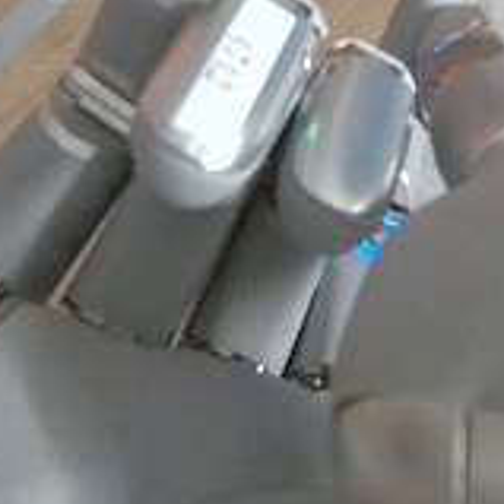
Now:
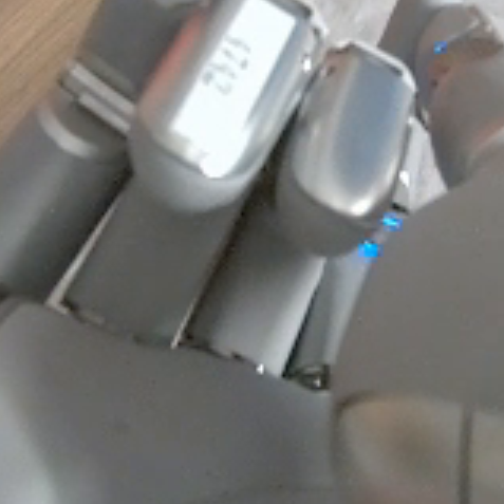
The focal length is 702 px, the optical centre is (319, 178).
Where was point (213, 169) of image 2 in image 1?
moved
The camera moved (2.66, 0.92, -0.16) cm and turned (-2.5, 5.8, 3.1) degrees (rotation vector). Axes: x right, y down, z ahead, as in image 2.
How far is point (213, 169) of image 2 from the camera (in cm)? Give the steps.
Match in image 1: it moved, so can't triangulate
Depth ≈ 8.1 cm
